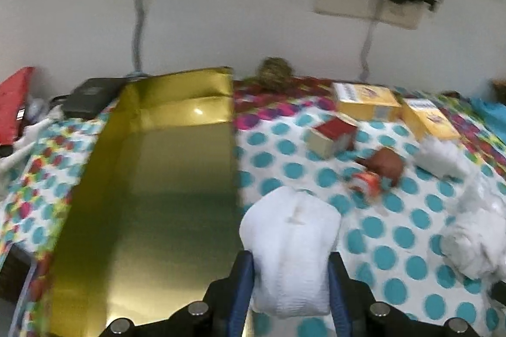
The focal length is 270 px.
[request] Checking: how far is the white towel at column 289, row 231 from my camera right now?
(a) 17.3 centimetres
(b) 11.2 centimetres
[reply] (b) 11.2 centimetres
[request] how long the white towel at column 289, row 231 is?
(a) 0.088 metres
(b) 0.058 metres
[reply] (b) 0.058 metres
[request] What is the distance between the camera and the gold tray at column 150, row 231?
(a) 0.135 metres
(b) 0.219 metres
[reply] (b) 0.219 metres
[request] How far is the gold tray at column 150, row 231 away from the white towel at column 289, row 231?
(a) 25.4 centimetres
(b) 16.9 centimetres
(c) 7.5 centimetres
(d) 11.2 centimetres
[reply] (b) 16.9 centimetres
